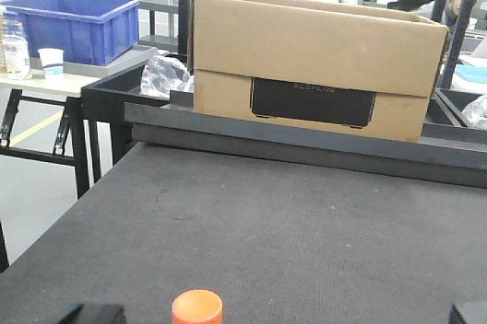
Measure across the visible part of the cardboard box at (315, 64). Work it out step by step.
Real span ≈ 44.7 cm
Opposite edges: (194, 48), (435, 80)
Span in pixels = sqrt((435 - 194)^2 + (80 - 48)^2) = 243 px
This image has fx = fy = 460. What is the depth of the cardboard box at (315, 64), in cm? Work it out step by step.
Depth = focal length * real span / span in pixels = 460 * 44.7 / 243 = 84.6 cm
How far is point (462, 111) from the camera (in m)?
1.72
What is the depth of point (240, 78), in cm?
86.5
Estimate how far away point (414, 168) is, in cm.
90.4
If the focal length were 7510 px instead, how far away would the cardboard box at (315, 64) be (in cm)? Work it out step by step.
Depth = focal length * real span / span in pixels = 7510 * 44.7 / 243 = 1381.5 cm
